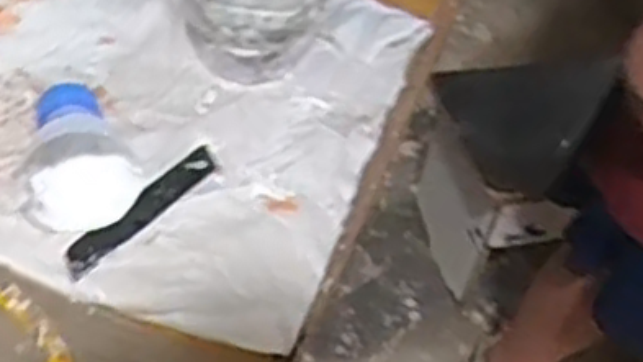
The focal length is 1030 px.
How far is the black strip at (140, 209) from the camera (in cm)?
49.6
